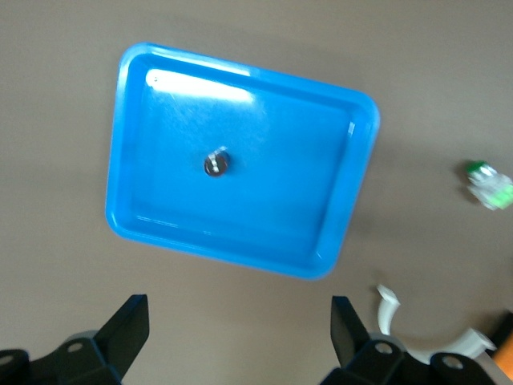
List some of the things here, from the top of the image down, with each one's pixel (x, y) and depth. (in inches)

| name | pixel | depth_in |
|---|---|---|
| small dark metal cylinder | [216, 164] | 15.7 |
| blue plastic tray | [246, 165] | 17.3 |
| clear plastic bottle | [494, 189] | 16.0 |
| white curved plastic object | [472, 342] | 19.2 |

